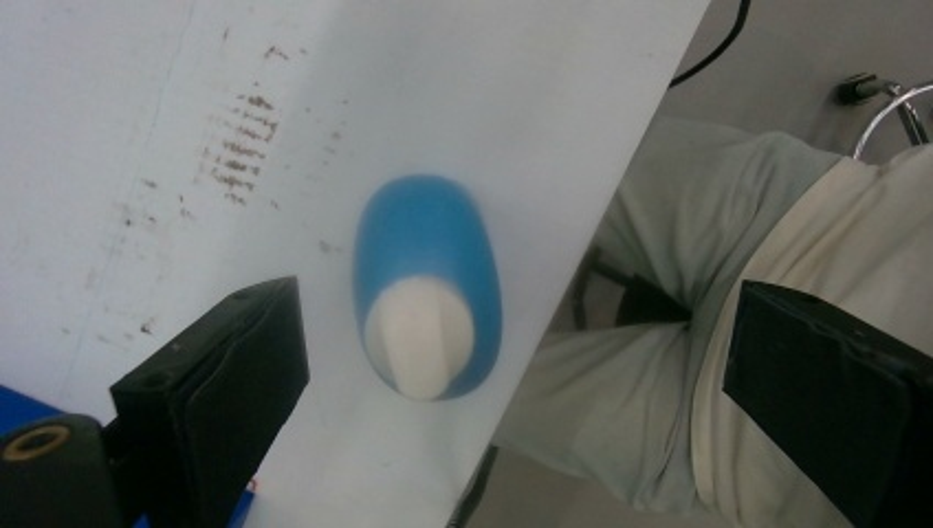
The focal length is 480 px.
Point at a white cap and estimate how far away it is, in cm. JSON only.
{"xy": [410, 350], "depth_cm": 13.8}
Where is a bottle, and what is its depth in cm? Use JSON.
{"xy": [425, 289], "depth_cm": 14.3}
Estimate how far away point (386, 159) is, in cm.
31.8
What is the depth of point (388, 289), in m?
0.15
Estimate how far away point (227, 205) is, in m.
0.32
